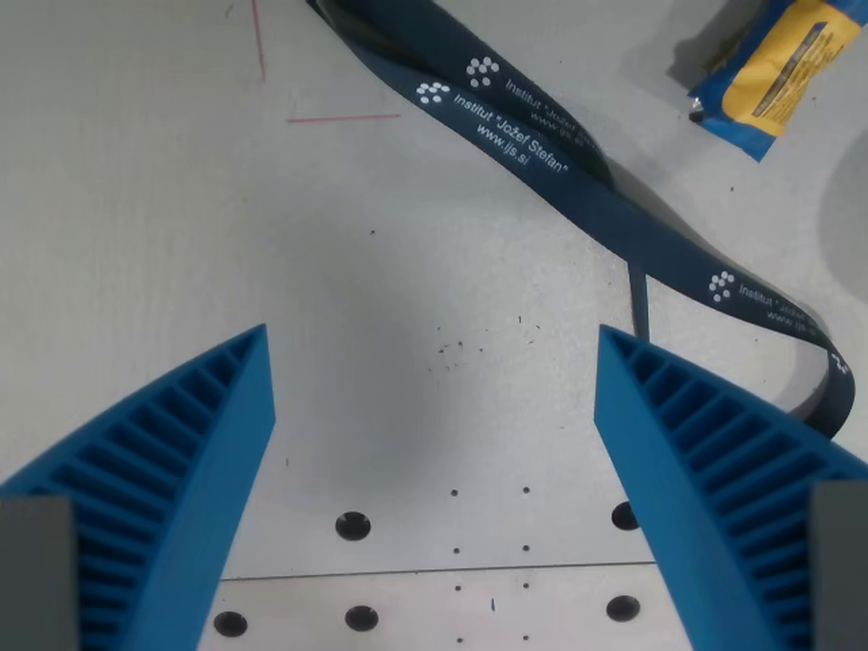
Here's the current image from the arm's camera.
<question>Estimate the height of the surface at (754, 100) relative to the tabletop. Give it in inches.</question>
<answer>1.1 inches.</answer>
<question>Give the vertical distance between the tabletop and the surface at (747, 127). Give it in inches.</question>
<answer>1.0 inches.</answer>
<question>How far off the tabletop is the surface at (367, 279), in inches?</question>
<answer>0.0 inches.</answer>
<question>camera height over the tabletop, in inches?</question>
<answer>13.6 inches.</answer>
